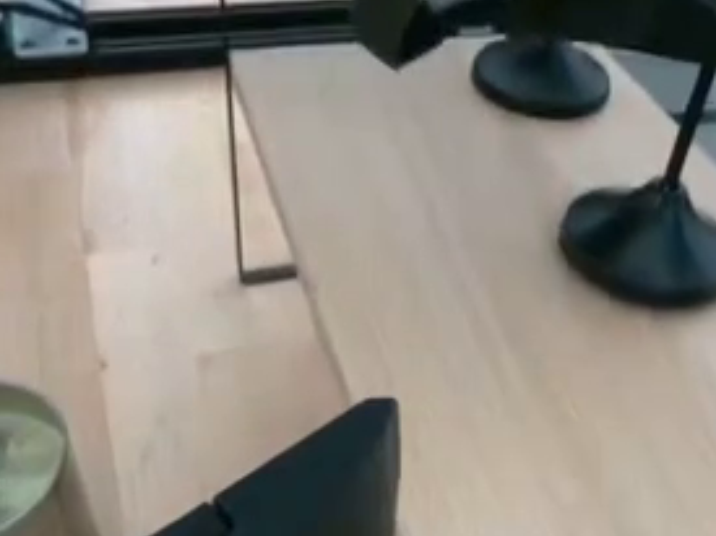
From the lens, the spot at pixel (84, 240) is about 54.1 cm away.
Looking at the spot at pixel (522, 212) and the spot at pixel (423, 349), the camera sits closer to the spot at pixel (423, 349).
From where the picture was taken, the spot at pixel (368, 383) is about 27.1 cm away.
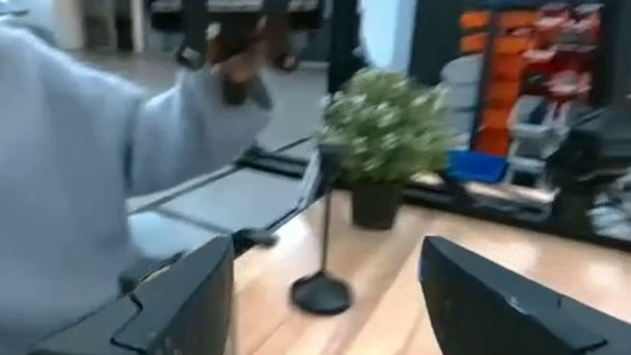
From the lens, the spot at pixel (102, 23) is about 438.1 cm away.
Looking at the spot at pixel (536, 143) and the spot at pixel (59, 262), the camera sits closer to the spot at pixel (59, 262).
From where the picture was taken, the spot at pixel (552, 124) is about 224.8 cm away.
